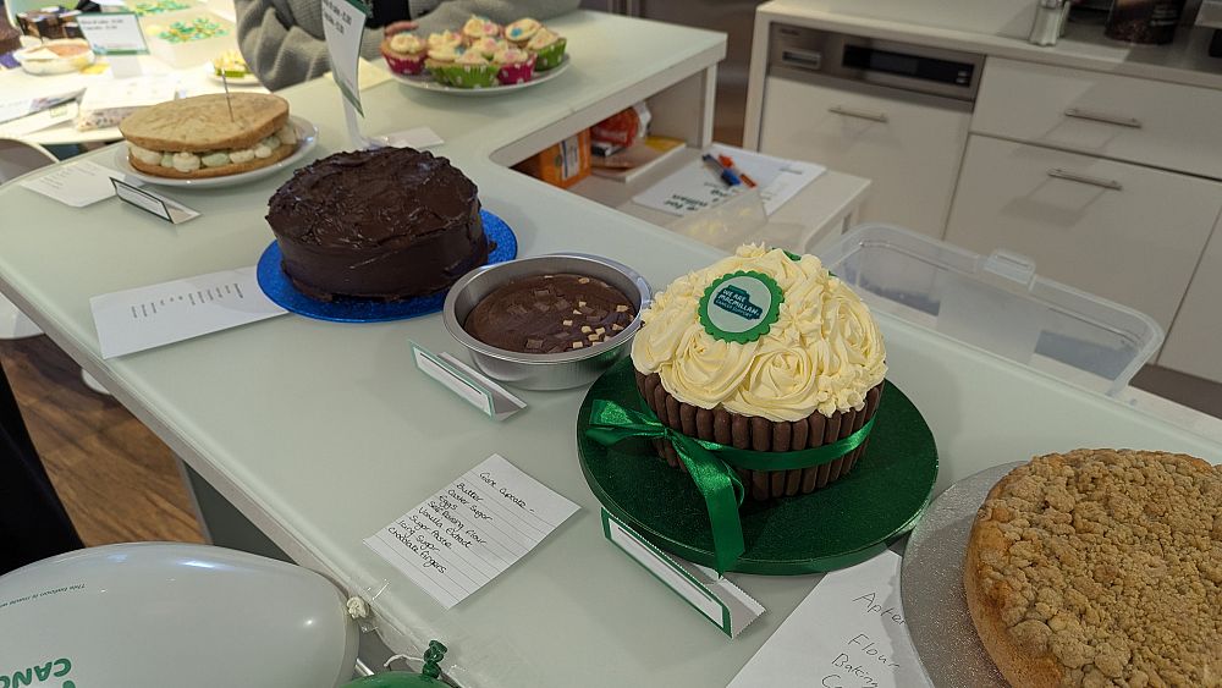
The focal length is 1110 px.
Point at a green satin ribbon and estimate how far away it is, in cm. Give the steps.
Position in the image: (713, 464)
Endpoints: (585, 433), (852, 450)
Span in pixels = sqrt((852 - 585)**2 + (450 - 433)**2) = 268 px
Physical span ~ 20.7 cm
Distance from the camera = focal length * physical span / span in pixels = 1110 * 20.7 / 268 = 85.7 cm
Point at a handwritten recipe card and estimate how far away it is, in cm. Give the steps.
Position in the image: (471, 529)
Endpoints: (392, 563), (554, 493)
Span in pixels = sqrt((554 - 392)**2 + (563 - 493)**2) = 176 px
Physical span ~ 14.4 cm
Distance from the camera = focal length * physical span / span in pixels = 1110 * 14.4 / 176 = 90.8 cm
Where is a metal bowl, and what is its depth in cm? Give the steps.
Position in the image: (544, 363)
Endpoints: (449, 329), (647, 304)
Span in pixels = sqrt((647 - 449)**2 + (329 - 304)**2) = 200 px
Physical span ~ 18.8 cm
Distance from the camera = focal length * physical span / span in pixels = 1110 * 18.8 / 200 = 104.3 cm
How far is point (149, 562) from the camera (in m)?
0.84
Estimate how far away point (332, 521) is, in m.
0.92
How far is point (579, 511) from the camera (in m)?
0.93
